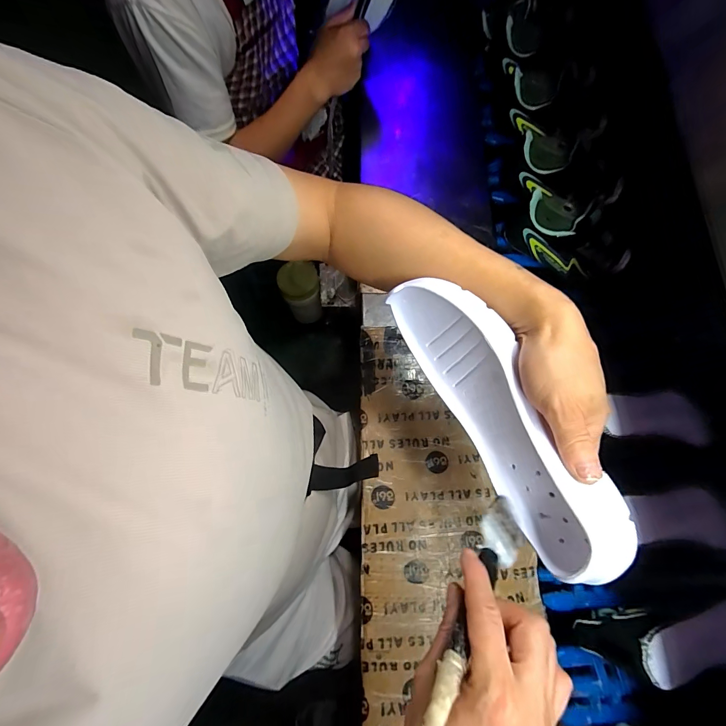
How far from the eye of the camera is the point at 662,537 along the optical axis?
1.547ft

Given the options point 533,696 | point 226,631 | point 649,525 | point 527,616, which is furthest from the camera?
point 649,525

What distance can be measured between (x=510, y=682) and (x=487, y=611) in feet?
0.11

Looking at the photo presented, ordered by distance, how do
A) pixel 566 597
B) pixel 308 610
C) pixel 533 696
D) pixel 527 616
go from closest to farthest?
pixel 533 696 → pixel 527 616 → pixel 566 597 → pixel 308 610

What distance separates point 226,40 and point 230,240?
1.540 feet

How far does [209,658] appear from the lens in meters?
0.27

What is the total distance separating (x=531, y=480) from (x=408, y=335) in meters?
0.17

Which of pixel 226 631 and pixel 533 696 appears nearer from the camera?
pixel 533 696

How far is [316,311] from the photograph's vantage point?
2.327 feet

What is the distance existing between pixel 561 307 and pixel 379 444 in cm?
34.2

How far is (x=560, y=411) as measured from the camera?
0.857 ft

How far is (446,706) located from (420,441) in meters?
0.35

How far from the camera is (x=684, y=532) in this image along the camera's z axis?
48.2cm

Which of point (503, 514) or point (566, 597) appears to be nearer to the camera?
point (503, 514)

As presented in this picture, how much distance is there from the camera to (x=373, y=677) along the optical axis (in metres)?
0.47

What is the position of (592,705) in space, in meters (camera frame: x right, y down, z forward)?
(0.312, 0.465, 0.494)

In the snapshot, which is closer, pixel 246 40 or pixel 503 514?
pixel 503 514

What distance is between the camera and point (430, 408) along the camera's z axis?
0.56 metres

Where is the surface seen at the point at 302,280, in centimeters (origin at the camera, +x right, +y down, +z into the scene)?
(-11.1, -14.9, 66.1)

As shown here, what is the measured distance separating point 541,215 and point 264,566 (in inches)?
25.22

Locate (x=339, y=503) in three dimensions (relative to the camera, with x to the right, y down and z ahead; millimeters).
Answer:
(-37, 224, 580)

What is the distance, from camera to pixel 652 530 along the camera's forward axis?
1.548 feet

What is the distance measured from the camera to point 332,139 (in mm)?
834
